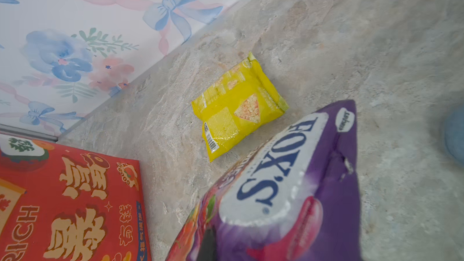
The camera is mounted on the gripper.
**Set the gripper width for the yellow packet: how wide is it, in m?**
Looks like 0.129 m.

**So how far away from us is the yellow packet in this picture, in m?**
0.300 m, roughly.

